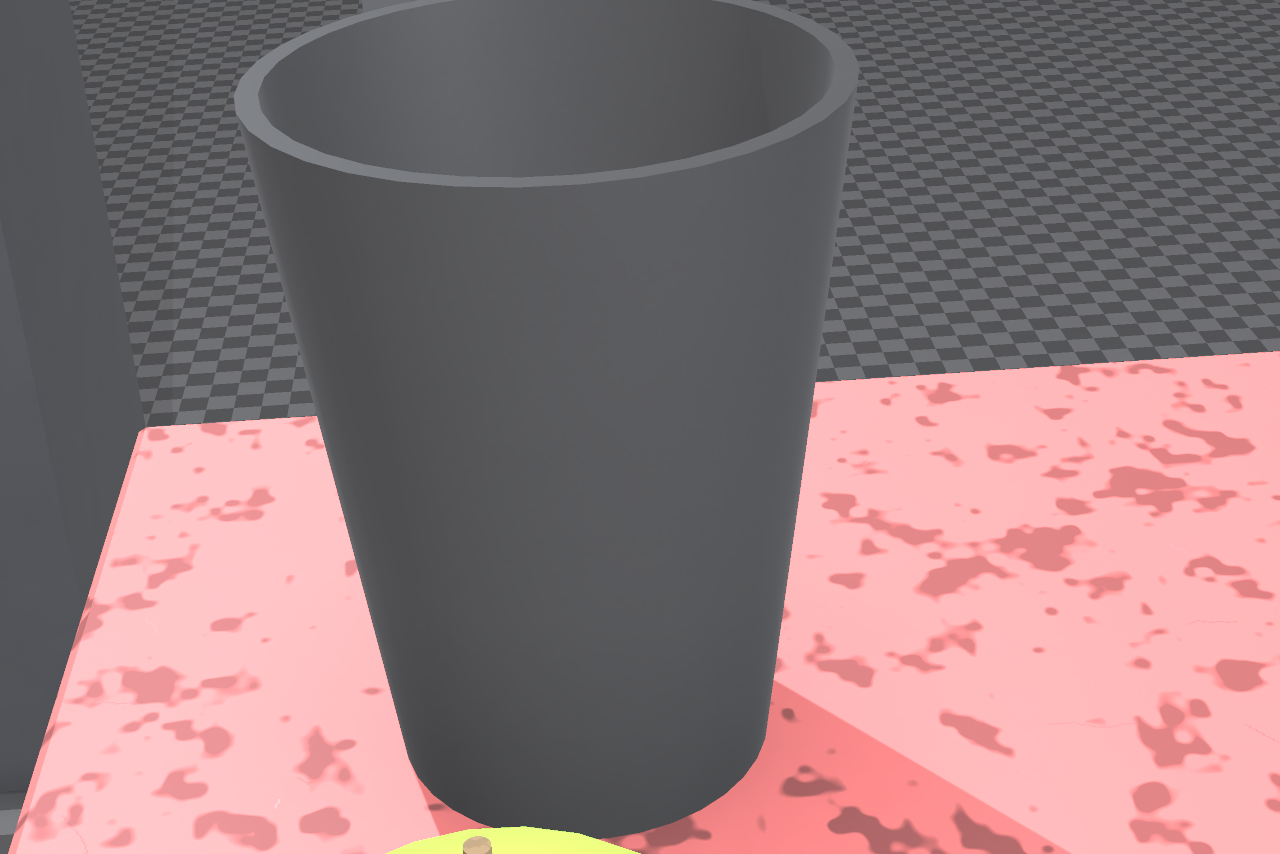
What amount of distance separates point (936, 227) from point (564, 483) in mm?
2574

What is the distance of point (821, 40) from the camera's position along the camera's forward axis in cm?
25.3

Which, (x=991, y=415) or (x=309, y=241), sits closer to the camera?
(x=309, y=241)

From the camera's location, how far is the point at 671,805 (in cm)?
27.2

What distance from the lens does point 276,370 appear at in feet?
7.971

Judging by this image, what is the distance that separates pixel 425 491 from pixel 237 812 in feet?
0.225

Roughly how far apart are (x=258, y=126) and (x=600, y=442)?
0.056 meters

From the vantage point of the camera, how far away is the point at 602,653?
251 millimetres

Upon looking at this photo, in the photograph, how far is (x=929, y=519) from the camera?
0.343 m

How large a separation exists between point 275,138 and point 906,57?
10.828 feet

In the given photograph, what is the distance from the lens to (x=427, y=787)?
0.925 feet

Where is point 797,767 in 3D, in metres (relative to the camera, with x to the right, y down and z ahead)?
(0.023, 0.050, 0.284)

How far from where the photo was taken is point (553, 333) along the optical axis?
223mm

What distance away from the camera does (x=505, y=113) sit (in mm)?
284

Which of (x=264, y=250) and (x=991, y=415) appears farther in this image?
(x=264, y=250)

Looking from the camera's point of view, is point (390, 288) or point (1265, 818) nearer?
point (390, 288)

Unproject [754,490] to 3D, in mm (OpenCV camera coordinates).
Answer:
(15, 8, 249)
